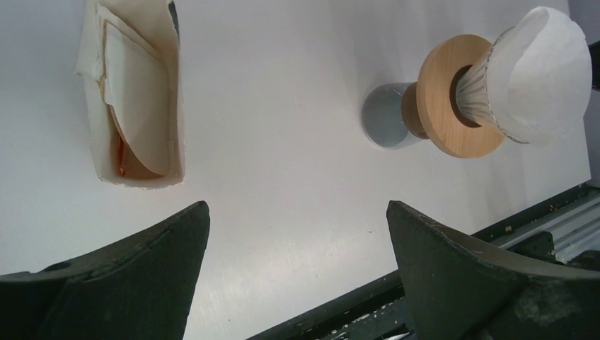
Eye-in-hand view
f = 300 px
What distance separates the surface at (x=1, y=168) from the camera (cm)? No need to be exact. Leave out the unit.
28

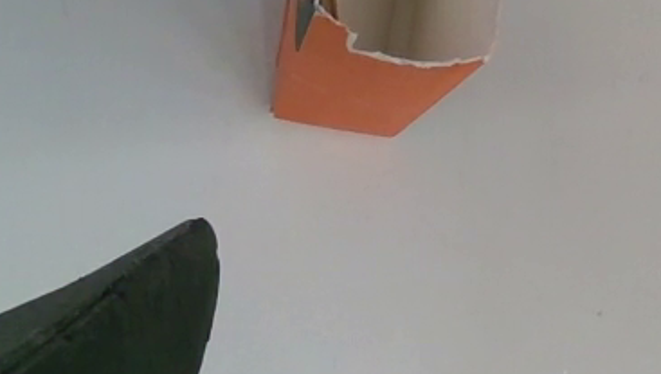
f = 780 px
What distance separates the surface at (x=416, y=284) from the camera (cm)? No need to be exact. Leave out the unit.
34

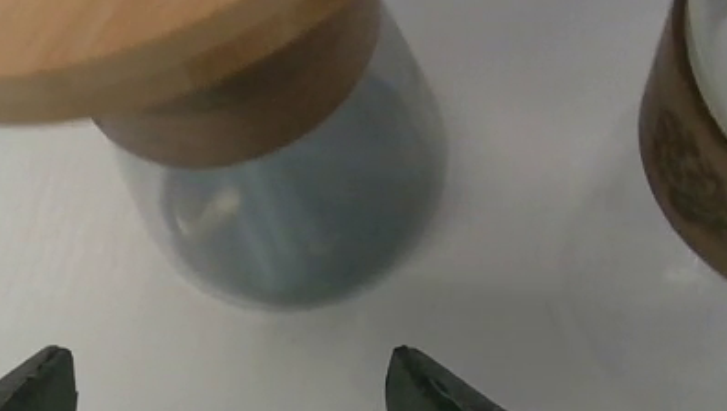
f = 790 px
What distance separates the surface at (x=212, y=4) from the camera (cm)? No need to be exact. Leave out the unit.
9

